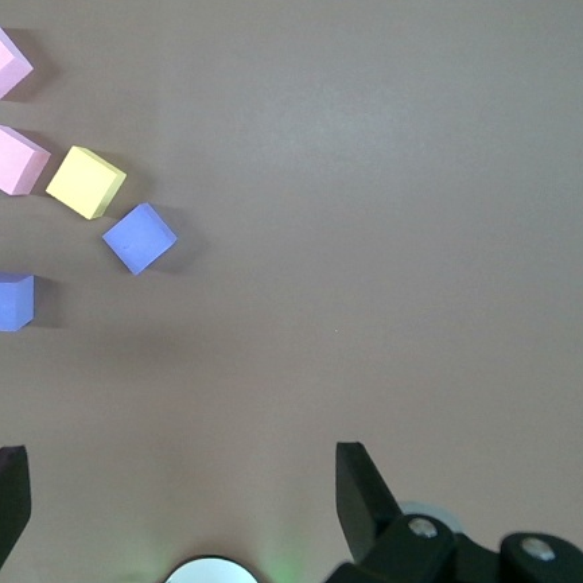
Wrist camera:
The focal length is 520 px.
If the yellow block at pixel (86,181) were pushed sideways toward the image's middle, would it go right or left?
[A] left [B] right
B
Assuming x increases rightward, does the pink block at pixel (6,159) have a smaller x-coordinate than the image's centre pixel?
[A] yes [B] no
A
